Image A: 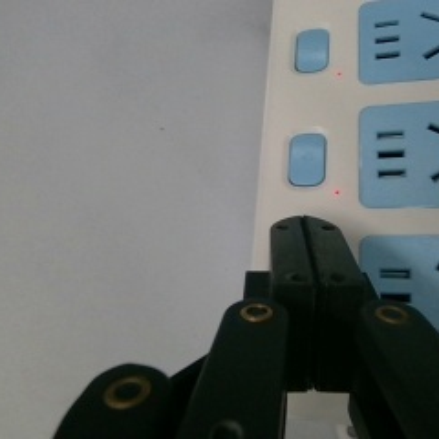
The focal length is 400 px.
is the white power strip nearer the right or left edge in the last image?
Right
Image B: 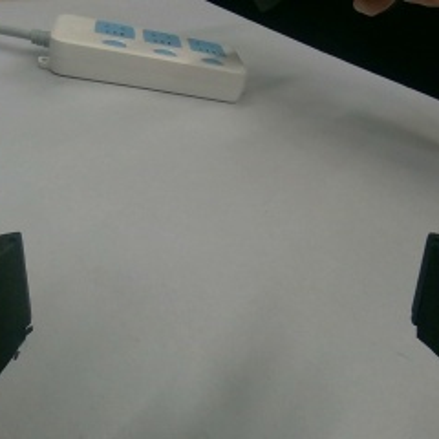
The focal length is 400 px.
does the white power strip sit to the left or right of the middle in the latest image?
Left
